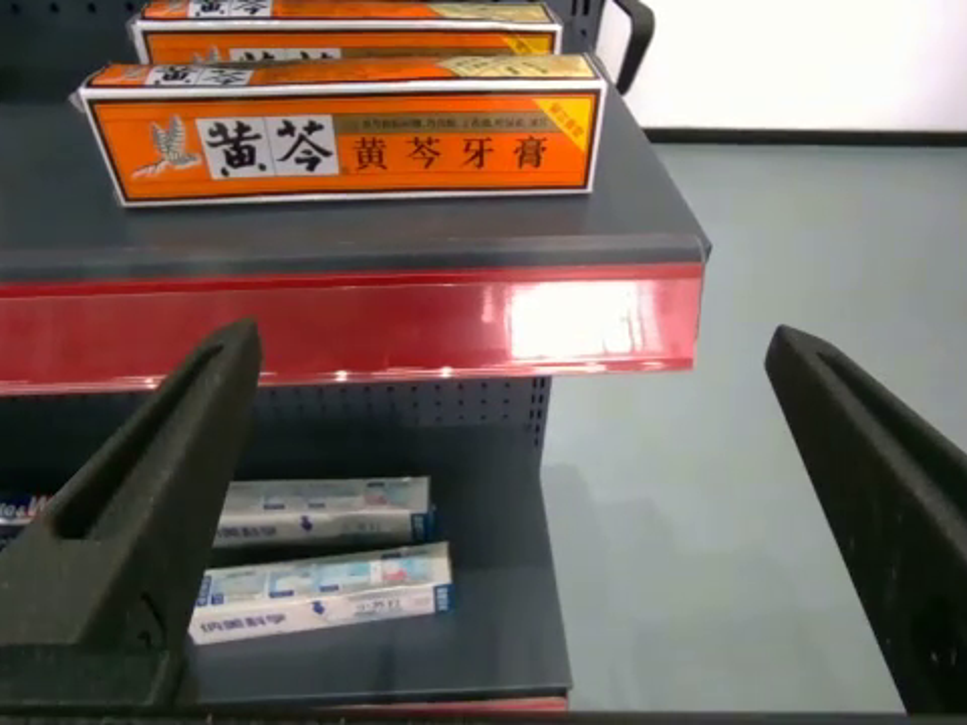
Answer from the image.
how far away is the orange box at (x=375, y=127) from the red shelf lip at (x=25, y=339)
6.1 inches

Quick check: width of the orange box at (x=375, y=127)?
2.1 inches

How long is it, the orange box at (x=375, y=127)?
7.6 inches

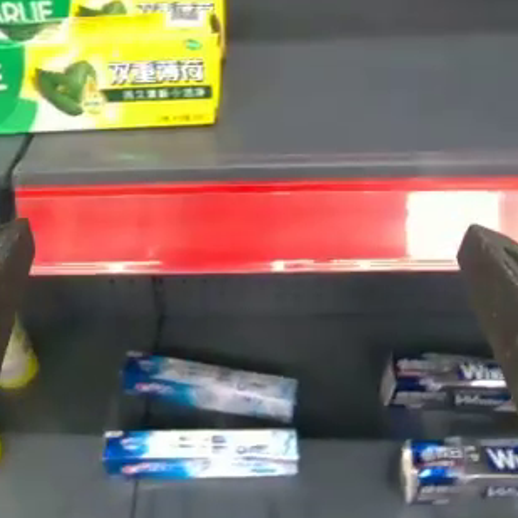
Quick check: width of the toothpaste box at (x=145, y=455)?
1.9 inches

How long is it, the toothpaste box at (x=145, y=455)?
7.5 inches

